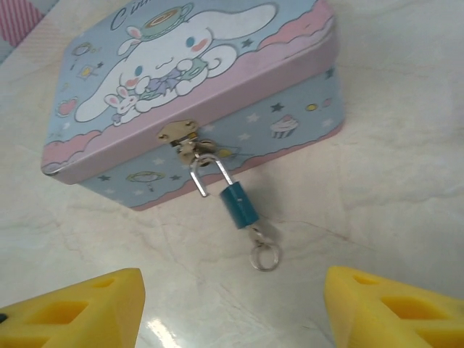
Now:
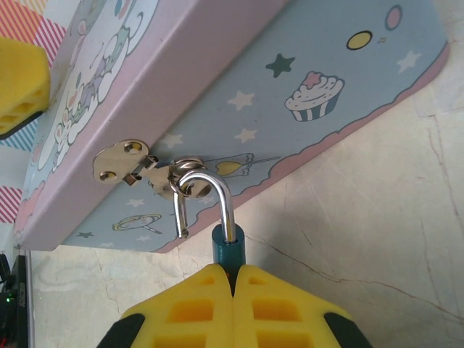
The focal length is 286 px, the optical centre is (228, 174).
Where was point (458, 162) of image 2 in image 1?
[344, 167]
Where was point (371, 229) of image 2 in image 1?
[301, 195]
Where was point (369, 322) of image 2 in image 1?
[294, 241]
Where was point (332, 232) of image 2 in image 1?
[279, 197]
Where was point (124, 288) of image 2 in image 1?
[91, 240]
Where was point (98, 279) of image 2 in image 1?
[54, 235]
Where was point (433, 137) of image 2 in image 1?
[335, 154]
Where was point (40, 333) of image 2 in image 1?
out of view
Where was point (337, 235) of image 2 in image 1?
[282, 198]
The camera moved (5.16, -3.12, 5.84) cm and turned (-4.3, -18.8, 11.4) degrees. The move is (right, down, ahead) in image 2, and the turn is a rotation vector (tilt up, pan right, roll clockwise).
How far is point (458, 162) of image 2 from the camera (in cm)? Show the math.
Same point in image 1: (344, 167)
Lens distortion: small
Without the rotation = (344, 167) rotated by (4.3, 18.8, -11.4) degrees = (469, 102)
Parallax in y = 102 - 162 = -60 px
Pixels from centre = 102 - 174 = -72 px
Depth = (focal length · move down - pixels from centre · move ahead) / parallax = (286 · (-3.12) - (-72) · 5.84) / (-60) = (-892.32 - (-420.48)) / (-60) = -471.84 / (-60) = 7.9 cm
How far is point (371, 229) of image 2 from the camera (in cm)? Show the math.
Same point in image 1: (301, 195)
Lens distortion: small
Without the rotation = (301, 195) rotated by (4.3, 18.8, -11.4) degrees = (415, 148)
Parallax in y = 148 - 229 = -81 px
Pixels from centre = 148 - 174 = -26 px
Depth = (focal length · move down - pixels from centre · move ahead) / parallax = (286 · (-3.12) - (-26) · 5.84) / (-81) = (-892.32 - (-151.84)) / (-81) = -740.48 / (-81) = 9.1 cm
